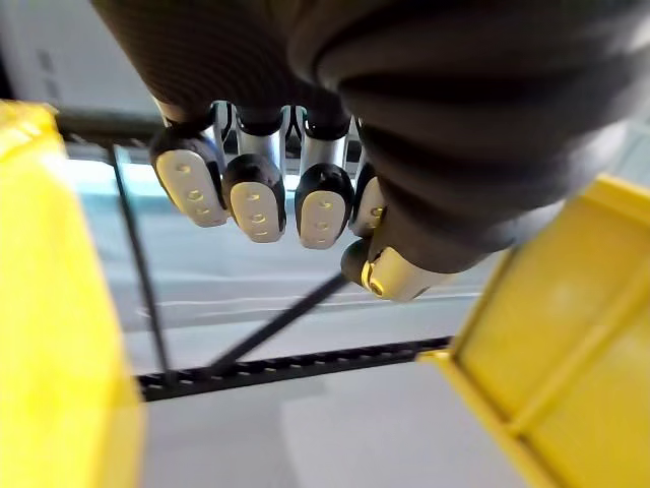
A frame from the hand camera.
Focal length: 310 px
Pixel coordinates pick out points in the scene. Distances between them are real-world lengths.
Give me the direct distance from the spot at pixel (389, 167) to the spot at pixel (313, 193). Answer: Around 55 millimeters, point to point.
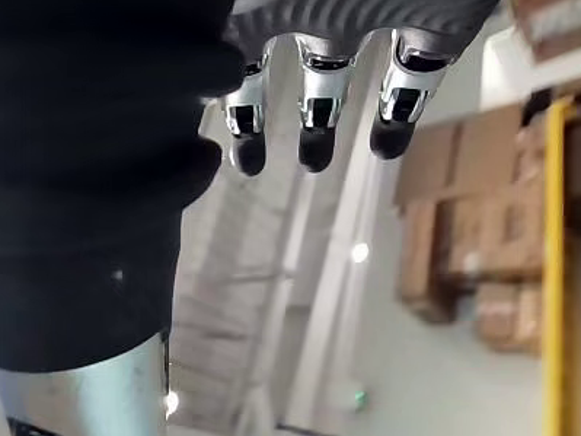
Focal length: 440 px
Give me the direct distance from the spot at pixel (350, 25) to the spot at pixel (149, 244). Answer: Around 71 millimeters, point to point.
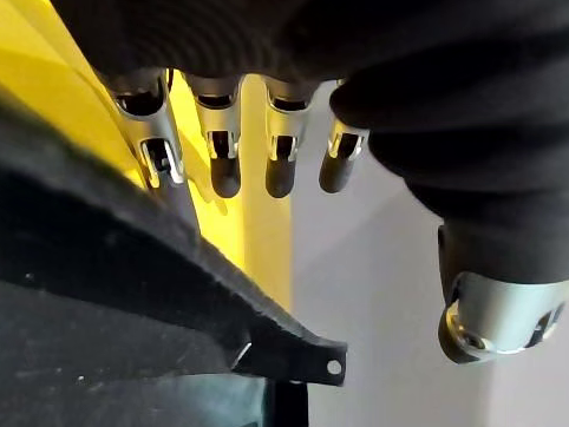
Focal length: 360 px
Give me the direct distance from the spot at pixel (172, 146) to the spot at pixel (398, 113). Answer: Around 91 millimeters, point to point.
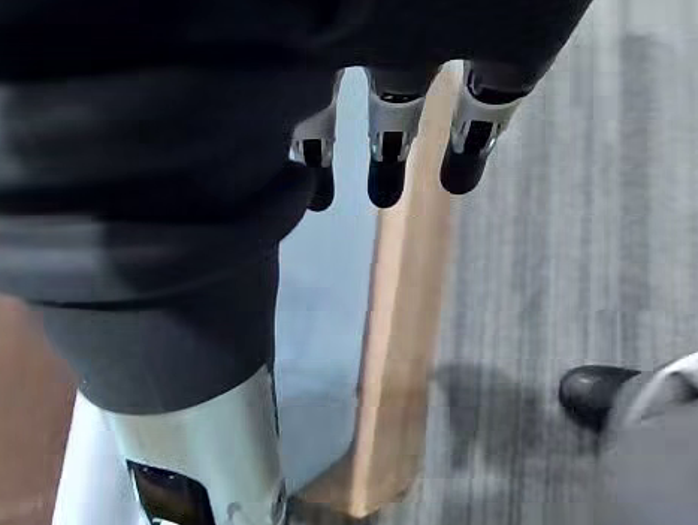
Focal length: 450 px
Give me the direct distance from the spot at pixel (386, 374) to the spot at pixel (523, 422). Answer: Around 211 millimeters, point to point.
